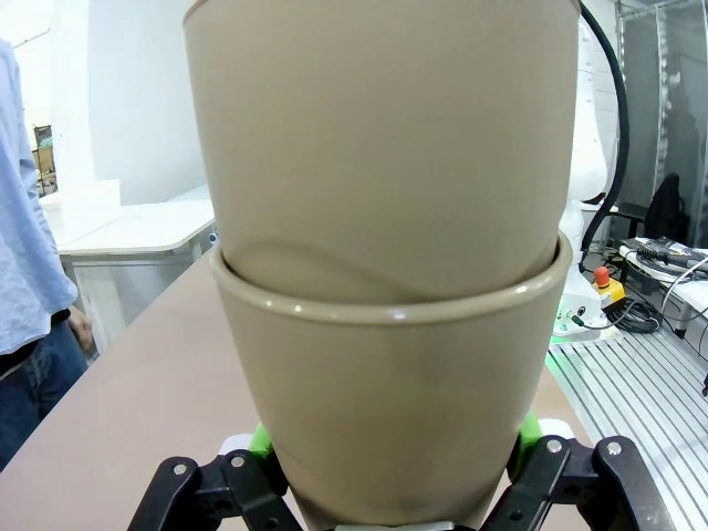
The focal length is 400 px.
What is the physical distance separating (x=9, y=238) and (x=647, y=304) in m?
1.336

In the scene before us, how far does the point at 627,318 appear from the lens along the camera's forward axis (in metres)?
0.813

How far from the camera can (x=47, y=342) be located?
49.1cm

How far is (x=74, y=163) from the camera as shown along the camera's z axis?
160.2 centimetres

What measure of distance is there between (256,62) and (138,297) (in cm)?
233.3

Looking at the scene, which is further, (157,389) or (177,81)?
(177,81)

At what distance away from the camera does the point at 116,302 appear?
186.3 centimetres

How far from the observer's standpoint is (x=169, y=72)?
2.306m

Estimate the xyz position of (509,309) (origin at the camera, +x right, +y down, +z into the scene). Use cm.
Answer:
(2.6, 0.6, 6.4)

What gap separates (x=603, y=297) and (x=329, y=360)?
96.6 cm

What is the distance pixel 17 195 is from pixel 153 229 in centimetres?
76.9

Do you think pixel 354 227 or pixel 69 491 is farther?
pixel 69 491

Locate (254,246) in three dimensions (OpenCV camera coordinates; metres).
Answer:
(-0.017, -0.004, 0.068)

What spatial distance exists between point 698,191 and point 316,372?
3.875 meters

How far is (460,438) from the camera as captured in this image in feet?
0.252

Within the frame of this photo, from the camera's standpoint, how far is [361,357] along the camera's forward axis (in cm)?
6.6

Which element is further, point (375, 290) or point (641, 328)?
point (641, 328)

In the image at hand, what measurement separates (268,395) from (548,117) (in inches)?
2.98

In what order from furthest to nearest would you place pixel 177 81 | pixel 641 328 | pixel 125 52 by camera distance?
pixel 177 81 > pixel 125 52 > pixel 641 328

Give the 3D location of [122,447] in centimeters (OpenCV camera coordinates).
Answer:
(-23.7, 17.9, 33.4)

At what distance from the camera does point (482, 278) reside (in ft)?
0.210

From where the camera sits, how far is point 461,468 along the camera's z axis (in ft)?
0.269

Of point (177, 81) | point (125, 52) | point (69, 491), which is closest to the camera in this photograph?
point (69, 491)
